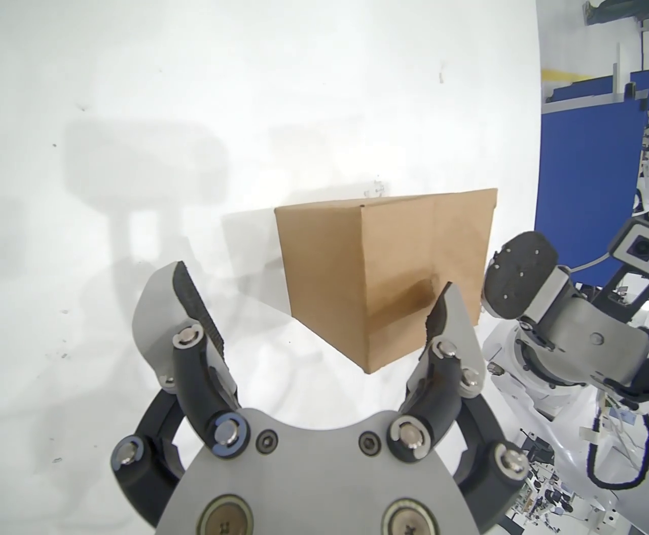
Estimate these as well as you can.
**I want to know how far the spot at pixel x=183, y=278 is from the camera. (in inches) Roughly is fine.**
4 inches

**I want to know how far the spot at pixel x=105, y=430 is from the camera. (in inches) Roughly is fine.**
5 inches

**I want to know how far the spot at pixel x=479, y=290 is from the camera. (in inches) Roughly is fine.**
6 inches

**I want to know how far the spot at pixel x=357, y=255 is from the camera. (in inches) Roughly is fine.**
4 inches

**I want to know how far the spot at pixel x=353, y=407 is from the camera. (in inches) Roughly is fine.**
10 inches

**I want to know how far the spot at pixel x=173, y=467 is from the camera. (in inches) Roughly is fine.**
3 inches

